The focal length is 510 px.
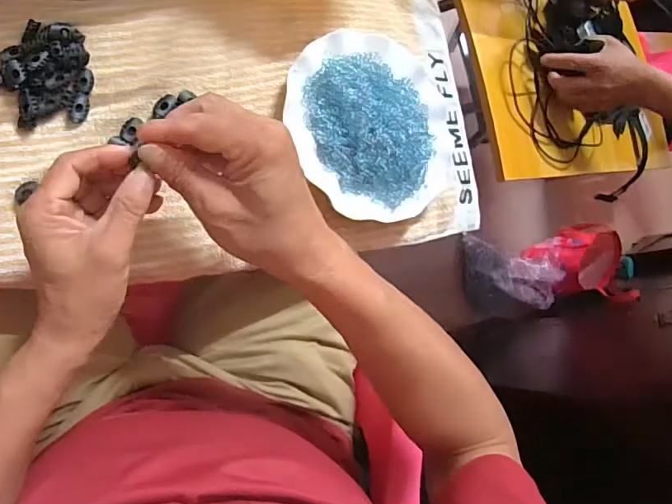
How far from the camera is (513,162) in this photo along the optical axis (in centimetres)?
60.8

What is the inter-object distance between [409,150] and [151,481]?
355 millimetres

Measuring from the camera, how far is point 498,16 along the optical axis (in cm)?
70.0

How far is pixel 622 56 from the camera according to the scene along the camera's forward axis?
1.865 feet

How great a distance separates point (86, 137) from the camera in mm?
354

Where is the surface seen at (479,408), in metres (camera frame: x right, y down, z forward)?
(0.114, 0.121, 0.368)

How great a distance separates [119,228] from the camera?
27.8cm

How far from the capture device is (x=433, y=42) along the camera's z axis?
54.7 cm

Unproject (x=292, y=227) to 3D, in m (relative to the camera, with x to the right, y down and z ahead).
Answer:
(-0.025, -0.014, 0.294)

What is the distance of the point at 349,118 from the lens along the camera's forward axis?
0.442 meters

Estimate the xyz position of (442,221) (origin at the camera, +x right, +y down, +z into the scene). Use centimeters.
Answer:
(11.3, -3.0, 52.9)

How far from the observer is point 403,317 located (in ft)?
1.115

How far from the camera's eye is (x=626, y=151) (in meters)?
0.793
